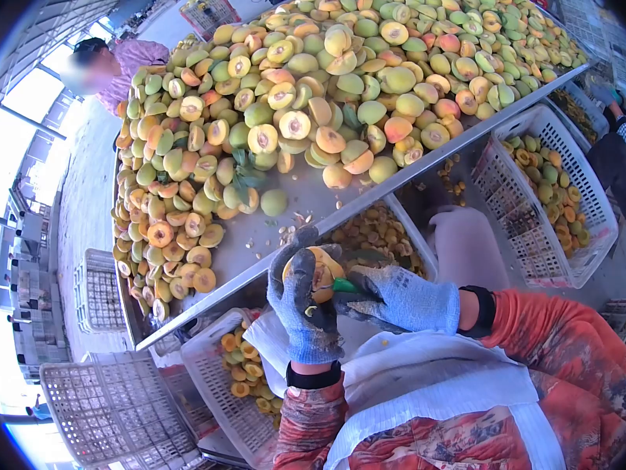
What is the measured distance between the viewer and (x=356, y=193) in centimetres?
48.1

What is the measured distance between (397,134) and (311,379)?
1.411ft

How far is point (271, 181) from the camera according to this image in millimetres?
548

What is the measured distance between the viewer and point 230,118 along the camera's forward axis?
19.83 inches

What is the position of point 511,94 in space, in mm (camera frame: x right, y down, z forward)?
(464, -340, 346)

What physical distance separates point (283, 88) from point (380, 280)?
0.419 meters

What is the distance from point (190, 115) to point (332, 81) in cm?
35.3

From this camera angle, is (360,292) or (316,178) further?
(316,178)

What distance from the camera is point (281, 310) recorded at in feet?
0.805

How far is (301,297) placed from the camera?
231 millimetres

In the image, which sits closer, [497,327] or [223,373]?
[497,327]

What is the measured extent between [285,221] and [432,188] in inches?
24.51

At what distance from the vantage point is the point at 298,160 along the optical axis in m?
0.518

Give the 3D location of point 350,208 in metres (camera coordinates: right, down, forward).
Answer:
(0.066, -0.046, 0.421)

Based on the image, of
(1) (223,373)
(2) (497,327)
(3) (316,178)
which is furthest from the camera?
(1) (223,373)

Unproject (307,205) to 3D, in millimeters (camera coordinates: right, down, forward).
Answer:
(-11, -61, 505)

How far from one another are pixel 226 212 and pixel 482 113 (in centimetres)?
65.7

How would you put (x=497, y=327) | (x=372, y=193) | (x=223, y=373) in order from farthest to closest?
(x=223, y=373) > (x=372, y=193) > (x=497, y=327)

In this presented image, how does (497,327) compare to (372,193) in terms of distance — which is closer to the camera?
(497,327)

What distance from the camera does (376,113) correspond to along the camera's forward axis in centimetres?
43.5

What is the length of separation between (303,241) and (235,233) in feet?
1.119

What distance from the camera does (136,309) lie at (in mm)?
636

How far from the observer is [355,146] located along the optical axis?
1.460ft
